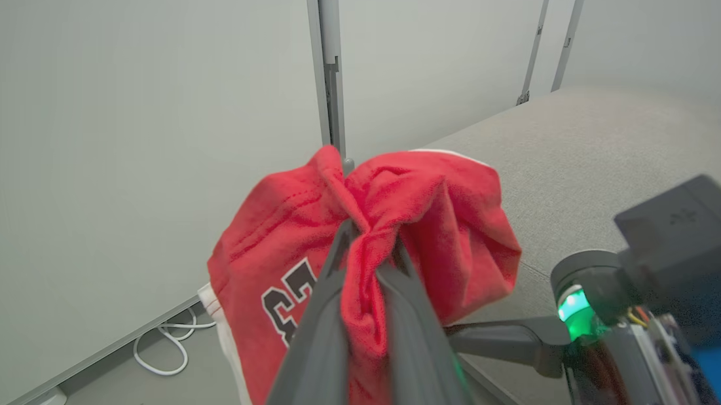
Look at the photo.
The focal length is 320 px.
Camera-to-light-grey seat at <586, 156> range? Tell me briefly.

About 54.1 centimeters from the camera.

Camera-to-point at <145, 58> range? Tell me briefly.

About 48.8 centimeters from the camera.

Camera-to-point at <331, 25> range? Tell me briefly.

About 67.3 centimeters from the camera.

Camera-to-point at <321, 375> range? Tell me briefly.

About 5.7 centimeters from the camera.

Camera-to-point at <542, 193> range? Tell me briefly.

About 46.2 centimeters from the camera.

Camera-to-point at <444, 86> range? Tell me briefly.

About 102.4 centimeters from the camera.

